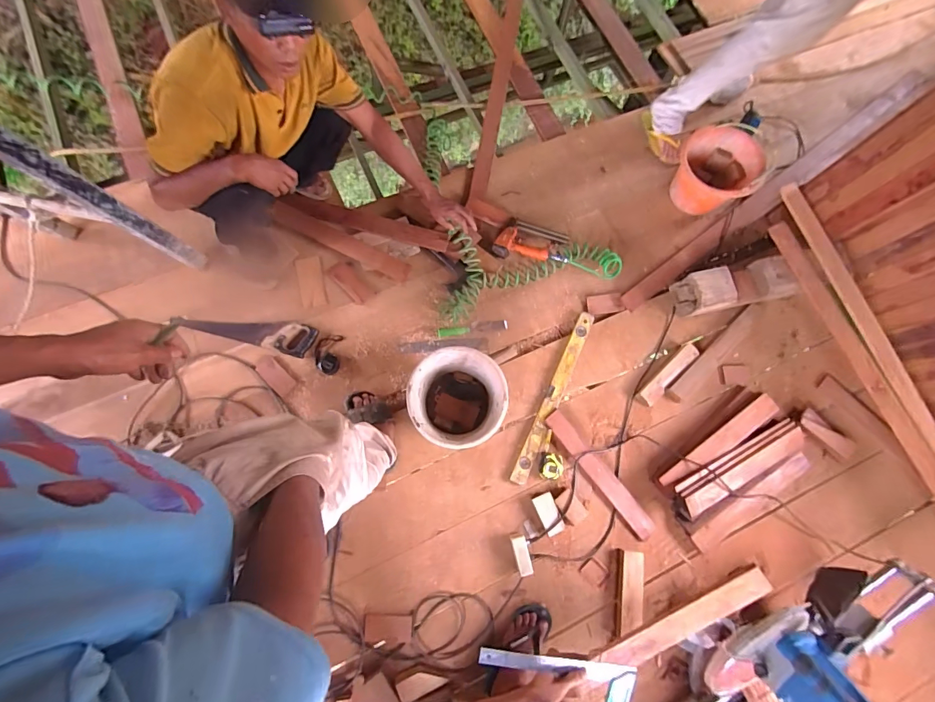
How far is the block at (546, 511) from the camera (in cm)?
127.2
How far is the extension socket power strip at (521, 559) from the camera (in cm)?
121.1
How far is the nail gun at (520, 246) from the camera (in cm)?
149.5
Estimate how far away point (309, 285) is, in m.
1.386
